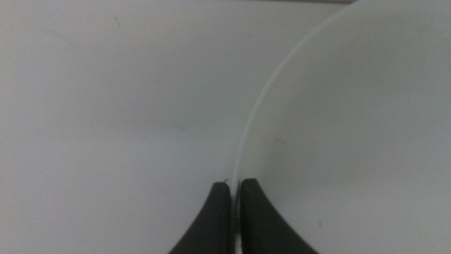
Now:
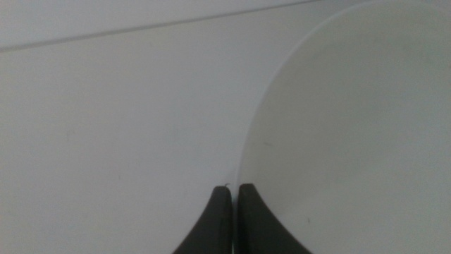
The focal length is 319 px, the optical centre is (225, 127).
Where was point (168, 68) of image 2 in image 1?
[388, 119]
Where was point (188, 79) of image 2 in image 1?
[429, 156]
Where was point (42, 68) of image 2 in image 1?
[81, 64]
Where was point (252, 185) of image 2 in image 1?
on the gripper
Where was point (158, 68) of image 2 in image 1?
[368, 117]
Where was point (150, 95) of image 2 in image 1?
[342, 186]
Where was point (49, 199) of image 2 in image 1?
out of view
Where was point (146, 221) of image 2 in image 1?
out of view
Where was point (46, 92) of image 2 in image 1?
[85, 136]
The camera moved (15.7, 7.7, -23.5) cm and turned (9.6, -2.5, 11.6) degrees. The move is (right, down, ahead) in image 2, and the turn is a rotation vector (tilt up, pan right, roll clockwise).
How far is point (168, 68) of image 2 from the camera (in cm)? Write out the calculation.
Match in image 1: (388, 119)
Lens distortion: small
With the camera's turn undone = (388, 119) rotated by (-9.6, 2.5, -11.6) degrees = (406, 138)
Disparity in x = 406 − 168 = 238 px
Pixels from centre = 406 − 225 = 181 px
Depth = (focal length × move right − pixels from centre × move ahead) / disparity = (319 × 15.7 − 181 × (-23.5)) / 238 = (5008.3 − (-4253.5)) / 238 = 9261.8 / 238 = 38.9 cm
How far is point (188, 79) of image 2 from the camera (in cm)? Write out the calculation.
Match in image 1: (429, 156)
Lens distortion: small
With the camera's turn undone = (429, 156) rotated by (-9.6, 2.5, -11.6) degrees = (461, 167)
Disparity in x = 461 − 188 = 273 px
Pixels from centre = 461 − 225 = 236 px
Depth = (focal length × move right − pixels from centre × move ahead) / disparity = (319 × 15.7 − 236 × (-23.5)) / 273 = (5008.3 − (-5546)) / 273 = 10554.3 / 273 = 38.7 cm
